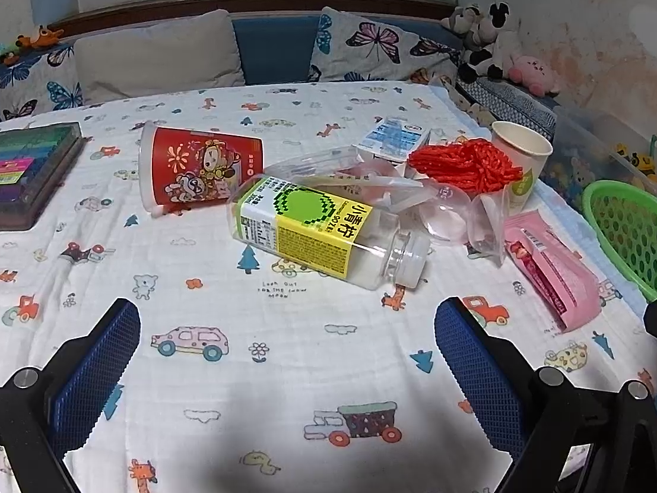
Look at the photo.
- which direction does the bottle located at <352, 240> need to be dragged to reach the red cartoon-printed cup, right or left?
Options: right | left
- left
- In image coordinates, is the red cartoon-printed cup located right or left of the white cloth located at <316, 345>?
Options: right | left
- left
- Does the width of the bottle fall short of 100 millimeters?
Options: No | Yes
- Yes
- What vertical direction in the picture is the white cloth located at <316, 345> from the red cartoon-printed cup, up or down?
Options: up | down
- down
